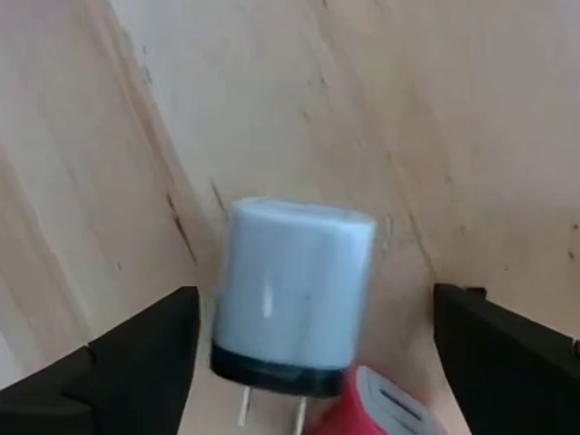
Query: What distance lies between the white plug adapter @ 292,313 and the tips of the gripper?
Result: 0.021 m
